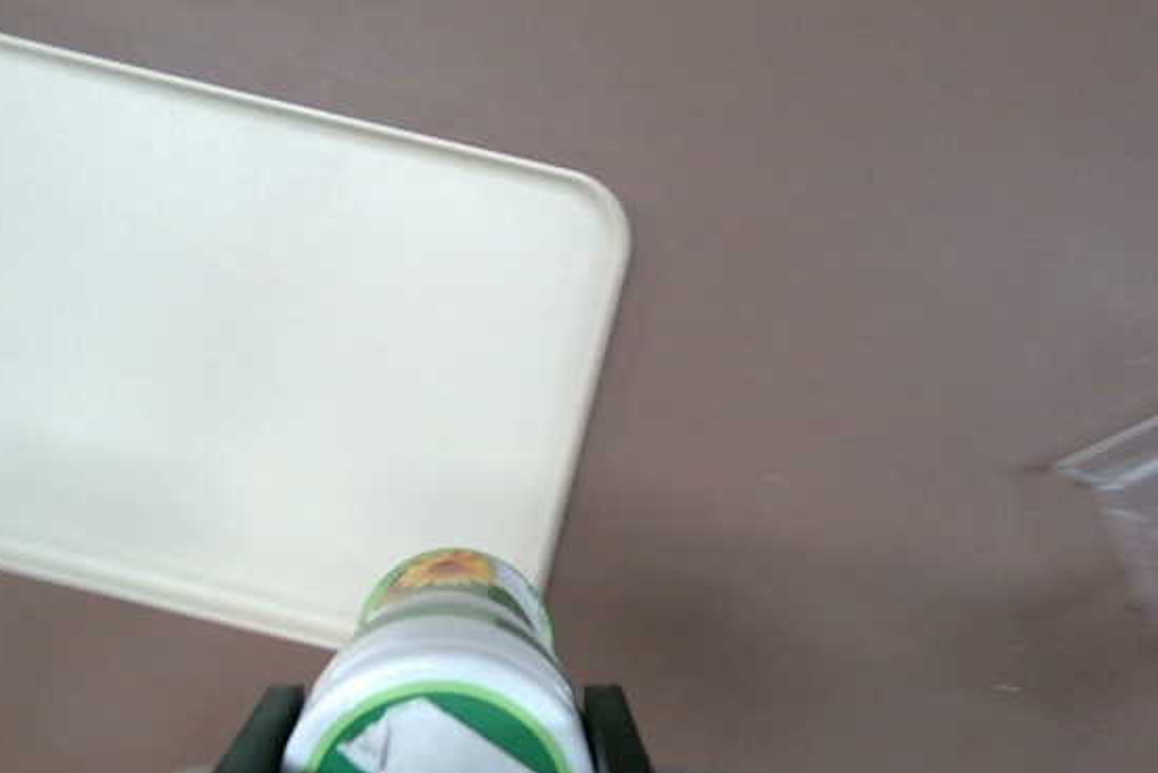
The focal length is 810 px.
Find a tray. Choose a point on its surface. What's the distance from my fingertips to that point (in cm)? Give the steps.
Where the fingertips would meet: pixel (447, 714), depth ≈ 15.5 cm
Tray: pixel (197, 350), depth ≈ 41.6 cm
Forward = object depth − fingertip depth = 41.6 − 15.5 = 26.1 cm
Right of the fingertips ≈ -14.5 cm
Down from the fingertips ≈ -9.8 cm
Total distance = √(forward² + right² + down²) = √(26.1² + (-14.5)² + (-9.8)²) = 31.4 cm
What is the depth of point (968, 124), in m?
0.39
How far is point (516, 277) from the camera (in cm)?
40.4
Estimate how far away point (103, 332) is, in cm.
41.5
